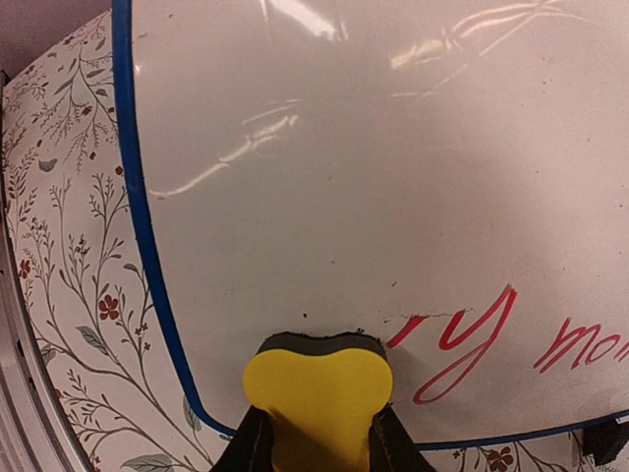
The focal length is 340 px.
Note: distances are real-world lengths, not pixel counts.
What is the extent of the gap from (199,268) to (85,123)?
0.238 metres

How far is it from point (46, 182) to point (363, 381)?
10.75 inches

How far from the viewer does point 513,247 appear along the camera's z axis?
7.8cm

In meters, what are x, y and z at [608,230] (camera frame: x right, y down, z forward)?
(0.086, -0.001, 0.073)

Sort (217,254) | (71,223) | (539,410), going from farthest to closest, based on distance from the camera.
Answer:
(71,223) → (539,410) → (217,254)

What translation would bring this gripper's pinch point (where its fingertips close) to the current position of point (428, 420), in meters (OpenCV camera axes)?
(0.042, 0.020, 0.018)

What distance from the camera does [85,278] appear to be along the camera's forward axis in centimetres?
17.5

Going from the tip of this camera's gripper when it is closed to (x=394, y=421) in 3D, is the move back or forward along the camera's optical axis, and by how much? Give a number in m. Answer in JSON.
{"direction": "back", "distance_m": 0.018}

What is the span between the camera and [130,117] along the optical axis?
7.1 centimetres

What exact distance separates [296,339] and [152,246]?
0.156 ft

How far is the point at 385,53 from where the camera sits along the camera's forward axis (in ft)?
0.206

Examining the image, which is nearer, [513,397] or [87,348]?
[513,397]

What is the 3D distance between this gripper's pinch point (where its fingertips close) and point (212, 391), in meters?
0.045

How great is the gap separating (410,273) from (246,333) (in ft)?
0.169

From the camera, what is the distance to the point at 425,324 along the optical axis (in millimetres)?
91

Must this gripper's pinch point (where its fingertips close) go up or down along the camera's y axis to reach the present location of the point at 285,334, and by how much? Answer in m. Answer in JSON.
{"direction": "up", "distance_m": 0.024}

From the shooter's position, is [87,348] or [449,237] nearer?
[449,237]

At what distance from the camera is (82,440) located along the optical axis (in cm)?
13.6

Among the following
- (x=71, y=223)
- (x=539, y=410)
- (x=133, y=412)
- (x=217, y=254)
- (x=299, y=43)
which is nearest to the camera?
(x=299, y=43)

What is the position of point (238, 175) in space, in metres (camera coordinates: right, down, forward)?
(-0.018, -0.014, 0.076)

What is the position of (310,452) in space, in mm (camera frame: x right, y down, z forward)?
(-2, 62, 82)

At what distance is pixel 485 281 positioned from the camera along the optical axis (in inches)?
3.28

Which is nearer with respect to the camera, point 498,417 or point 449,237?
point 449,237

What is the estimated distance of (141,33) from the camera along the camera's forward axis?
0.062 meters

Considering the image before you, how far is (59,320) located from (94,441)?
0.256 ft

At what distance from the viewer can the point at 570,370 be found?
0.318ft

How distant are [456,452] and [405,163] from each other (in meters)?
0.148
